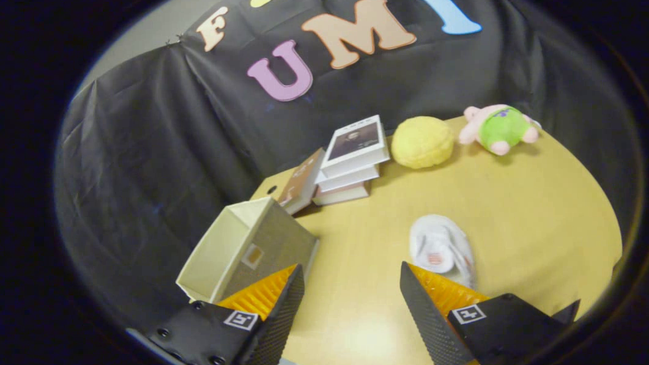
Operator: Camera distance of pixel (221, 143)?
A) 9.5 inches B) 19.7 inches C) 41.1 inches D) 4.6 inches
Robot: C)
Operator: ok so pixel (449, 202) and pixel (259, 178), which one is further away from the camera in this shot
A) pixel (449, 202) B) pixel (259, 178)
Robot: B)
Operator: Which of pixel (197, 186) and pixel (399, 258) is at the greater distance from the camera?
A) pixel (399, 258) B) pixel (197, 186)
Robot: B)
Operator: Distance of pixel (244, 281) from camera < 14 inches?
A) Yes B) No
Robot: A)
